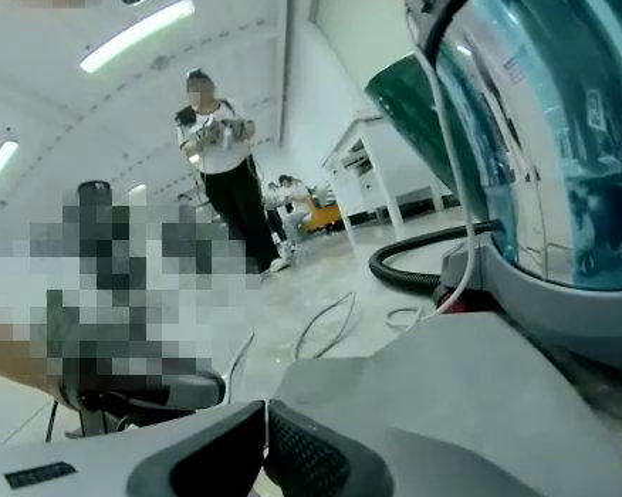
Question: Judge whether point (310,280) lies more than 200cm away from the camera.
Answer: no

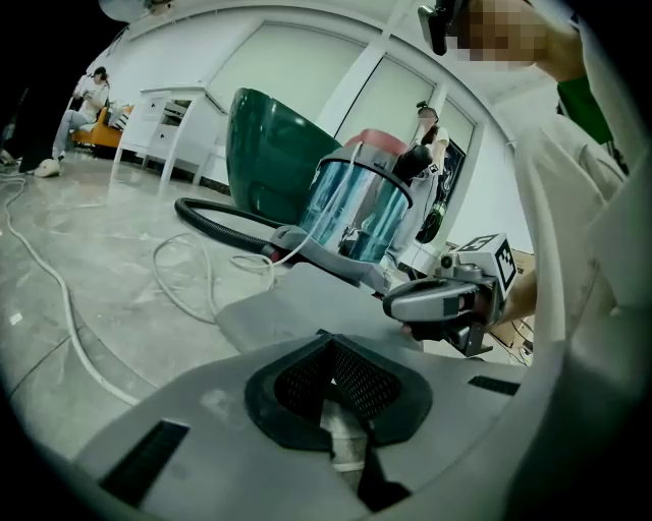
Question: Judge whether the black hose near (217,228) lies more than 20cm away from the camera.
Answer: yes

